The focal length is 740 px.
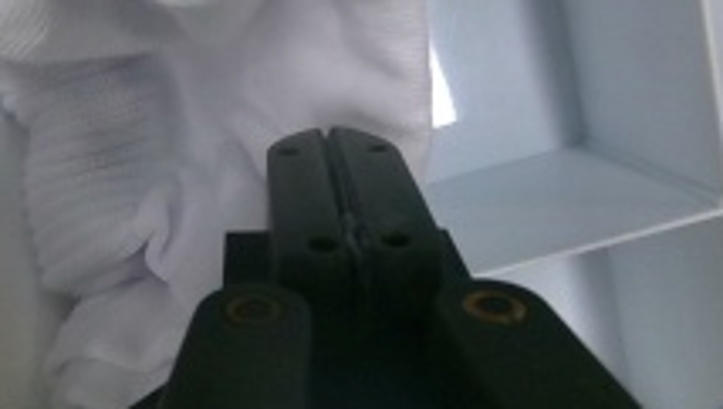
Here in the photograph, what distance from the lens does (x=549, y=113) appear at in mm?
180

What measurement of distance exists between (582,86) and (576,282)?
0.164ft

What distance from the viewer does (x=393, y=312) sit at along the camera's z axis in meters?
0.081

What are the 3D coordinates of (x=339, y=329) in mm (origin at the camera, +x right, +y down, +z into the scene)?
(-3, 13, 80)

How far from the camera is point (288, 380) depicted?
62 millimetres

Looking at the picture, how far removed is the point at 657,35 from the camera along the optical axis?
0.138 m

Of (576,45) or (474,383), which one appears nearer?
(474,383)

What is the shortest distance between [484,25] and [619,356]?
0.092m

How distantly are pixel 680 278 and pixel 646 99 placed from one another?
0.038 metres

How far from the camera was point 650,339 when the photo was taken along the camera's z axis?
183mm

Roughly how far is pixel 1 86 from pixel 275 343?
86 mm

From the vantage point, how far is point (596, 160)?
0.557 feet

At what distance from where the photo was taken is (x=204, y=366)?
6.2 centimetres

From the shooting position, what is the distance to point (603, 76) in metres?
0.164

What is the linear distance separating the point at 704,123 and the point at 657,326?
0.060 meters

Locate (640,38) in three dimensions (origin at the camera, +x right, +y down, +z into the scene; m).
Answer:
(0.052, -0.031, 0.144)

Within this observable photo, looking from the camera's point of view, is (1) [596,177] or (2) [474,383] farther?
(1) [596,177]

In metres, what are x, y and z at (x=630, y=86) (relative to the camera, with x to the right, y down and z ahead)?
(0.053, -0.024, 0.153)

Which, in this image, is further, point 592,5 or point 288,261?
point 592,5

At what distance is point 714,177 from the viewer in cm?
13.4
